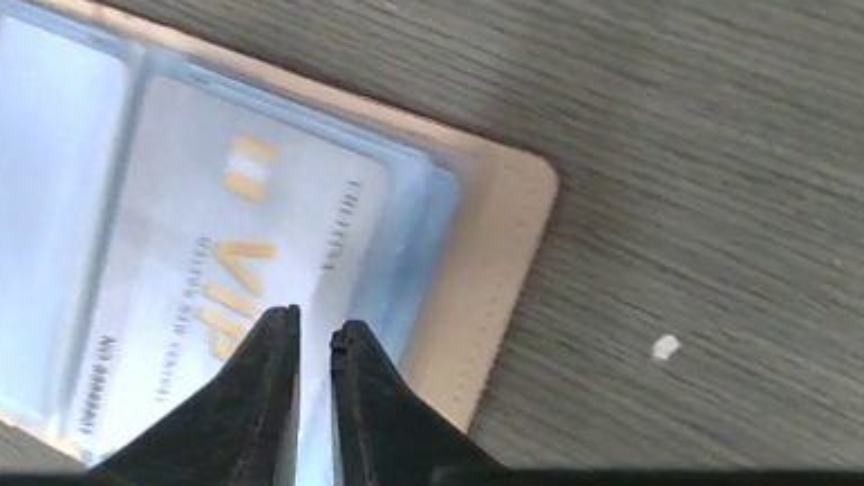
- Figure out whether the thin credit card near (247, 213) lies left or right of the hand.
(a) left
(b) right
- a
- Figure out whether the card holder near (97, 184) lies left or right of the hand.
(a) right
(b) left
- b
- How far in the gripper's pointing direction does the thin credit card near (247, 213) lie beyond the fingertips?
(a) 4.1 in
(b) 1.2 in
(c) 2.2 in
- b
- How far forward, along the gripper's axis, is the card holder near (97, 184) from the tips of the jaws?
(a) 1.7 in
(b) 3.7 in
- a
